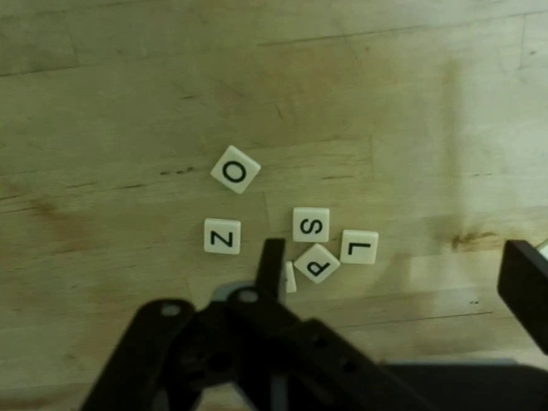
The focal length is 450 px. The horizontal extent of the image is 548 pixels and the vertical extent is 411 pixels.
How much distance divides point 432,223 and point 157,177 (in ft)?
0.472

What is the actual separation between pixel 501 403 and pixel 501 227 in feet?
0.559

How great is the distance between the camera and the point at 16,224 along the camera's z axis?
0.253m

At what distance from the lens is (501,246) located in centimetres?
23.5

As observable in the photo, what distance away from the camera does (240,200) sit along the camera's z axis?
237 millimetres

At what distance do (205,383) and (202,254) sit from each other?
13.8 cm

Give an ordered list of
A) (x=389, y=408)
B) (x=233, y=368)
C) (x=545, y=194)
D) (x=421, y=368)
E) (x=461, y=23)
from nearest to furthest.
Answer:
(x=389, y=408) < (x=421, y=368) < (x=233, y=368) < (x=461, y=23) < (x=545, y=194)

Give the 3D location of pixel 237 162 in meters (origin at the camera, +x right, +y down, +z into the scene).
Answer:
(-0.018, -0.021, 0.225)

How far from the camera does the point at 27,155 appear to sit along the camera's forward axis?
0.776ft

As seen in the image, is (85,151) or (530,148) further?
(85,151)

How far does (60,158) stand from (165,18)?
0.088 m

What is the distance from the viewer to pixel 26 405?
308 mm

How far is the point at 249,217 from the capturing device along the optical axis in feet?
0.789

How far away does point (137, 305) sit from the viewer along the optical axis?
0.883 feet

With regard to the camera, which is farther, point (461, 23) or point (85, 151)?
point (85, 151)

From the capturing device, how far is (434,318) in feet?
0.843

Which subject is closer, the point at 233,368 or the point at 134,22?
the point at 233,368

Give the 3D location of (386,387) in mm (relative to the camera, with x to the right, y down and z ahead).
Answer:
(19, 31, 75)

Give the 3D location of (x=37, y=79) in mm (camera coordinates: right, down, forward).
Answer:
(-109, -58, 221)

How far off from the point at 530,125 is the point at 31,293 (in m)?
0.282

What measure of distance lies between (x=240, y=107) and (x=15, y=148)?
4.51 inches

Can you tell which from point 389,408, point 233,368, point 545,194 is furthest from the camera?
point 545,194

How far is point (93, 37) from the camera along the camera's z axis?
0.211 meters
